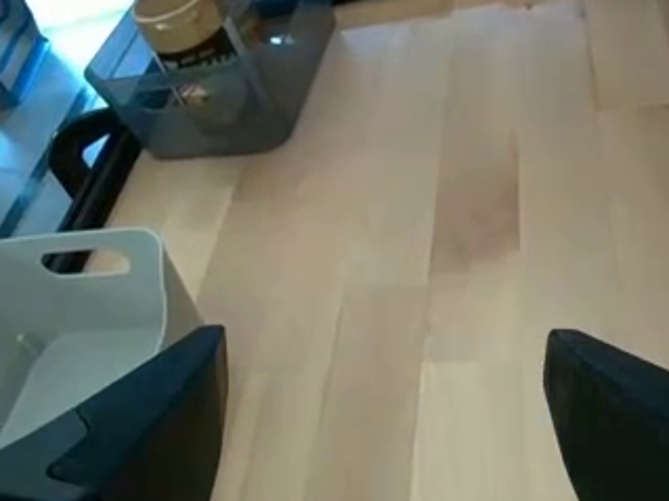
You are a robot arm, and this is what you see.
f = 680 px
Note to self: check how much farther the surface at (63, 57) is from the camera than the surface at (370, 235). In cm, please. Just the number.
=> 237.1
Would you say the surface at (439, 328) is behind the surface at (124, 424), depth-wise, from the camera's view? True or false?
=> True.
How much more depth does the surface at (594, 198) have than the surface at (401, 464)? In cm, please. Just the number.
=> 6.7
Tell me if the surface at (368, 478) is nearer to the camera than 19 centimetres. True or false?
=> False.
Any idea how far the surface at (370, 235) is from the surface at (124, 424)? In cm, please. Just the number.
=> 33.6
